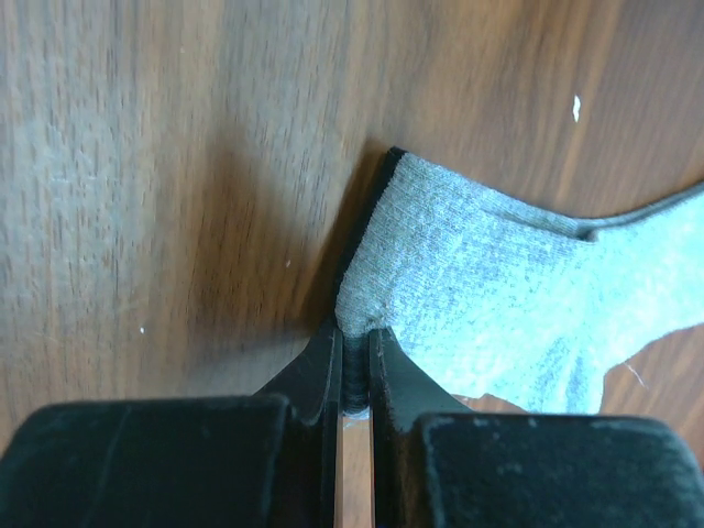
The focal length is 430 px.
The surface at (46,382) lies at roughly 12.5 cm from the camera.
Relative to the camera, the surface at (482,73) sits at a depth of 13.9 cm.
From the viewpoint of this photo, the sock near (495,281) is 16.1 cm away.
